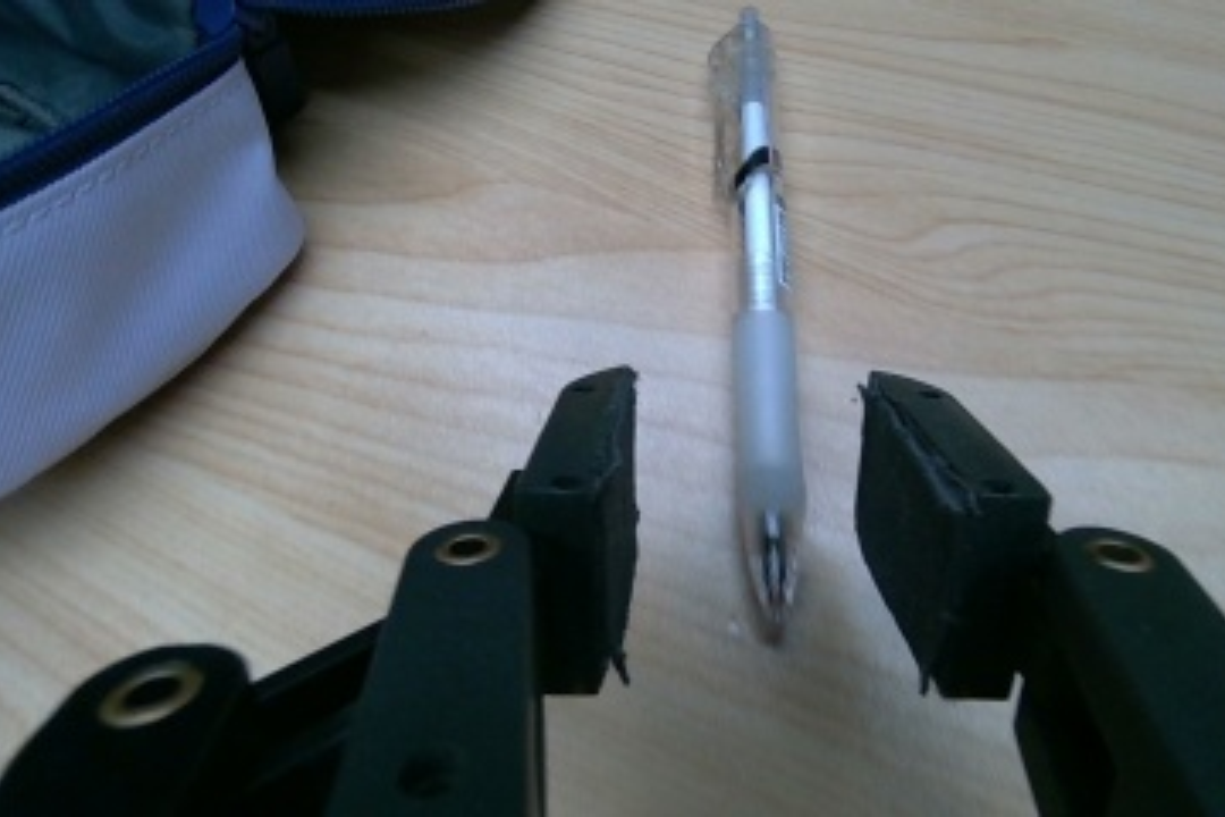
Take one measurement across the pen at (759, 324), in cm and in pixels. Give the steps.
Physical span: about 1.1 cm
Opposite edges: (733, 326), (791, 323)
Apparent span = sqrt((791 - 733)^2 + (326 - 323)^2) = 58 px
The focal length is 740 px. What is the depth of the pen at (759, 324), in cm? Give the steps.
Depth = focal length * physical span / apparent span = 740 * 1.1 / 58 = 14.0 cm
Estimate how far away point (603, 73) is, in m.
0.186
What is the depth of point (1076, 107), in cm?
17.7
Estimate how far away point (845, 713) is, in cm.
11.3
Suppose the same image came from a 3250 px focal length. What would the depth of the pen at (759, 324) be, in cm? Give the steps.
Depth = focal length * physical span / apparent span = 3250 * 1.1 / 58 = 61.6 cm
